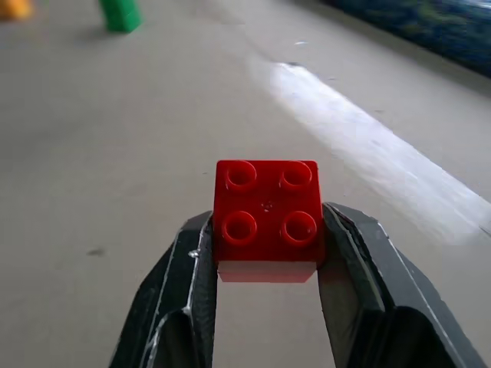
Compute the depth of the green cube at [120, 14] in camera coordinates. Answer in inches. roughly 12.6 in
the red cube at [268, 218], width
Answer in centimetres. roughly 3.0 cm
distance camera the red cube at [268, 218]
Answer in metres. roughly 0.086 m
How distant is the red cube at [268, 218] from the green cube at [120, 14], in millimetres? roughly 335 mm
